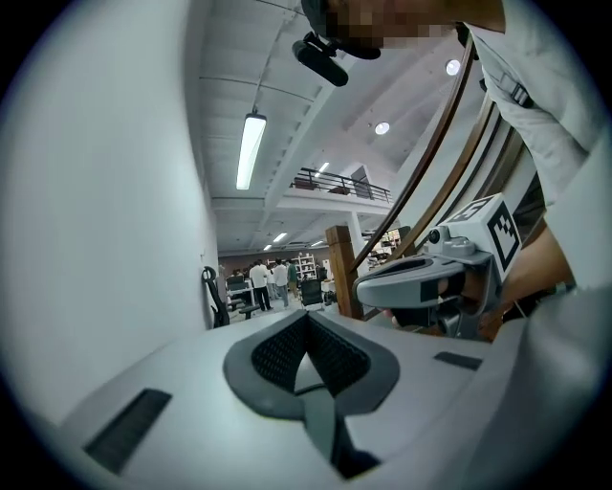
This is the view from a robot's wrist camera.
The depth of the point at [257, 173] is 221.5 centimeters.
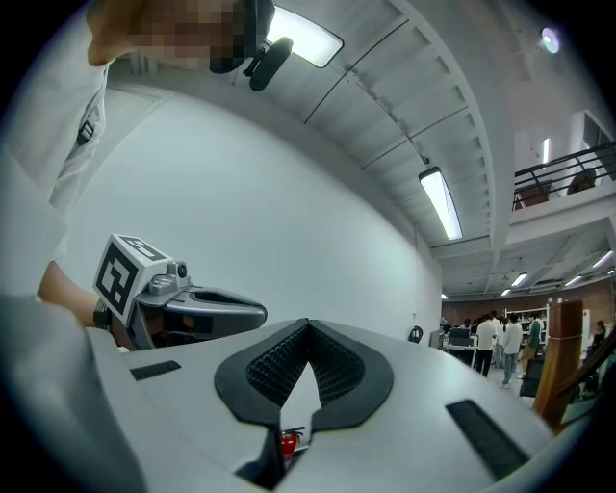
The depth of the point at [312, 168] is 95.8 centimeters.
